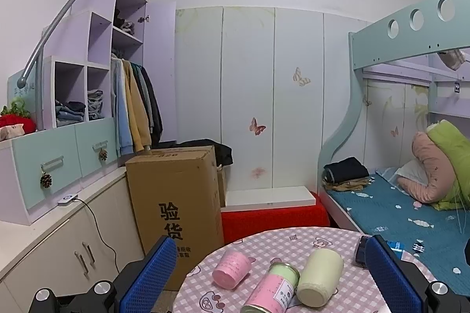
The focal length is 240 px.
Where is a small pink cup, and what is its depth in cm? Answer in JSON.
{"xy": [234, 266], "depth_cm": 46.8}
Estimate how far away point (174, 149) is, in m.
1.384
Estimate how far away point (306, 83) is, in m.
1.811
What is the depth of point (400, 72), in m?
1.808
